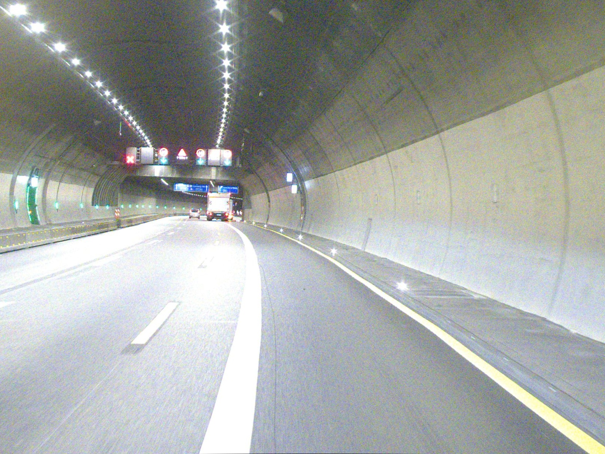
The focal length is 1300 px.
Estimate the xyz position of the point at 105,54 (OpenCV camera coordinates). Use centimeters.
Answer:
(-851, -740, 5596)

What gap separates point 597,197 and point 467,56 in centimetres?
624

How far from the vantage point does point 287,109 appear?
63.0 metres

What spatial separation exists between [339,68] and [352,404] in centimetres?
2774

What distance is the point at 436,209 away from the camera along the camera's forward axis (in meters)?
30.5

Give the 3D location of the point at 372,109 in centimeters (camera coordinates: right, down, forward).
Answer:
(200, -334, 3701)

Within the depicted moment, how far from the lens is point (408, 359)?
41.5ft

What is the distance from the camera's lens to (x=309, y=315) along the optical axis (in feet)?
57.0

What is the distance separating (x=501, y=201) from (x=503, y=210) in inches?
14.3

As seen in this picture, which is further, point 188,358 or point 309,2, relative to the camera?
point 309,2

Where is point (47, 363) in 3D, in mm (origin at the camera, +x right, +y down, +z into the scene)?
(-2405, 1276, 12239)

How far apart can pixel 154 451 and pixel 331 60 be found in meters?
29.7

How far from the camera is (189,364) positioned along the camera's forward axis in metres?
12.2

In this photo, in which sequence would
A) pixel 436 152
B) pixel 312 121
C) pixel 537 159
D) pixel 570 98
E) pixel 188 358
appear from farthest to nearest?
pixel 312 121, pixel 436 152, pixel 537 159, pixel 570 98, pixel 188 358

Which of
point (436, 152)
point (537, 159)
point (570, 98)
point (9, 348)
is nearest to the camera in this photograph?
point (9, 348)

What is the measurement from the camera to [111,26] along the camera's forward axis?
48315 millimetres

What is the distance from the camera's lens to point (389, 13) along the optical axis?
24668 mm

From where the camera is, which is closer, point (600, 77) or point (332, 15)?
point (600, 77)

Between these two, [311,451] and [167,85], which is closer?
[311,451]

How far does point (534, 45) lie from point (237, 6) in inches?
873

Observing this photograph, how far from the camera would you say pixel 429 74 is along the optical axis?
1007 inches

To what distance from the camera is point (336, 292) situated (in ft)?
71.6

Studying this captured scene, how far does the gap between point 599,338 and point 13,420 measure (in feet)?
24.0
